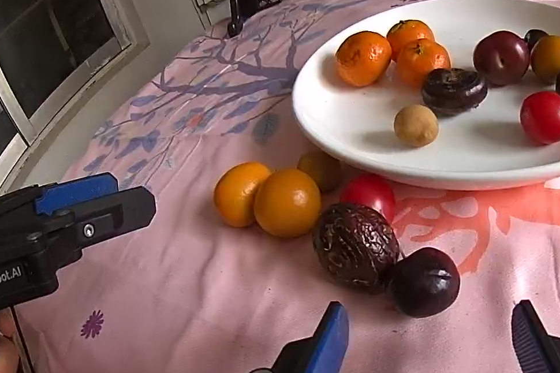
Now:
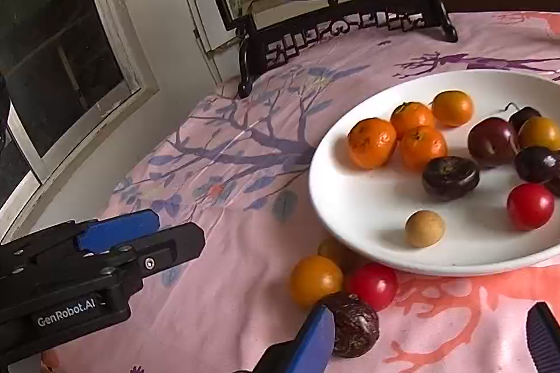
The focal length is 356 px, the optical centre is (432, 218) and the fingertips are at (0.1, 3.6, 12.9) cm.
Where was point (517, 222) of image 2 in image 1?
[532, 133]
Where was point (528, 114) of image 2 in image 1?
[541, 35]
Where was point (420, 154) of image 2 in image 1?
[419, 67]
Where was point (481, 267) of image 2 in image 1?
[490, 175]
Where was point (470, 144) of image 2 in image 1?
[476, 58]
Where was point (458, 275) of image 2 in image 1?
[461, 188]
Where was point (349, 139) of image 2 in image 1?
[338, 54]
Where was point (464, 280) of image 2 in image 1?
[469, 197]
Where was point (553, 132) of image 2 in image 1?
out of view
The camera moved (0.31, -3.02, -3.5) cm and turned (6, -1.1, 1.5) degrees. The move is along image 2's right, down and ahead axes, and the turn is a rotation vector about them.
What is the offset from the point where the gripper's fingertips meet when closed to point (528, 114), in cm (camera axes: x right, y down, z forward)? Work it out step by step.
In image 1: (541, 35)
Lens distortion: too large to triangulate
Depth by eye ≈ 28.9 cm
Right of the camera ≈ 8.2 cm
Down from the camera ≈ -9.0 cm
Offset = (right, down, depth) - fingertips = (8.2, -9.0, 28.9) - (0.1, 3.6, 12.9) = (8.1, -12.6, 16.0) cm
Would the fingertips close on that exact spot? no
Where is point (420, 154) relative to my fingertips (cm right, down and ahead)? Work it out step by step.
In image 1: (419, 67)
Lens distortion: too large to triangulate
Depth by eye ≈ 27.5 cm
Right of the camera = (x - centre x) * depth / focal length = (420 - 432) * 27.5 / 356 = -0.9 cm
Down from the camera = (y - centre y) * depth / focal length = (154 - 218) * 27.5 / 356 = -4.9 cm
Offset = (right, down, depth) - fingertips = (-0.9, -4.9, 27.5) - (0.1, 3.6, 12.9) = (-1.0, -8.5, 14.6) cm
Would the fingertips close on that exact spot? no
